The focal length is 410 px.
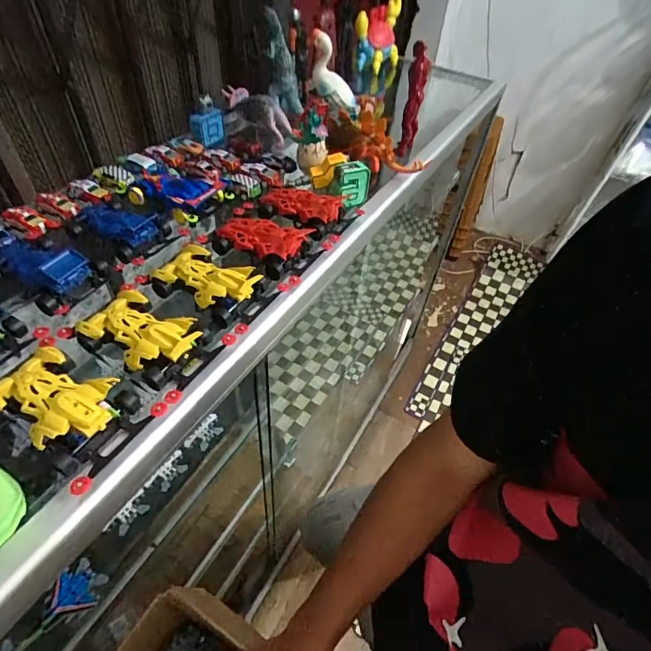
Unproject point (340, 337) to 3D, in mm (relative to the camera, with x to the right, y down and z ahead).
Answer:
(70, 56, 1888)

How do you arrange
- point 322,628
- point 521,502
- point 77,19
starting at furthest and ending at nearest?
1. point 77,19
2. point 322,628
3. point 521,502

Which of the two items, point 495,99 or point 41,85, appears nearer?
point 41,85

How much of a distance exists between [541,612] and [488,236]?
2.51m

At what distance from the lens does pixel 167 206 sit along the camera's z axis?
0.54 meters

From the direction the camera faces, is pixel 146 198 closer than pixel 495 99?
Yes

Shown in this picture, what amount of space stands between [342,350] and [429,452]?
1.49 meters

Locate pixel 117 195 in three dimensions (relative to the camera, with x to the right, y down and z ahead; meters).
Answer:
(-0.285, -0.178, 0.560)

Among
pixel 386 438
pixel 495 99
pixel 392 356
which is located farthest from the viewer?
pixel 392 356

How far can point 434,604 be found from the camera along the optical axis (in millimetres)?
361

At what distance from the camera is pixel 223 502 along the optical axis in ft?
3.95

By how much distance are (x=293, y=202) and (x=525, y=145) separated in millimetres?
2136

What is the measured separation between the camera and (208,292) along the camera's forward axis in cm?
42.2

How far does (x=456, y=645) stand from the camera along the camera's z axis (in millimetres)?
318

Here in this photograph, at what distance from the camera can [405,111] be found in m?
0.69

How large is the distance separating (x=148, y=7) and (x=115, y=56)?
121 mm

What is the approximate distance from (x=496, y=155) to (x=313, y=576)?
2175mm

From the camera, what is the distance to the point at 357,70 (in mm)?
1050

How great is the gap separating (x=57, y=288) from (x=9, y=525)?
9.08 inches

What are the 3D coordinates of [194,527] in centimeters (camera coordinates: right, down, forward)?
(-36.7, 56.9, 115.0)

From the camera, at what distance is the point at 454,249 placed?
7.617ft

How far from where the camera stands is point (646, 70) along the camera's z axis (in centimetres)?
193.3
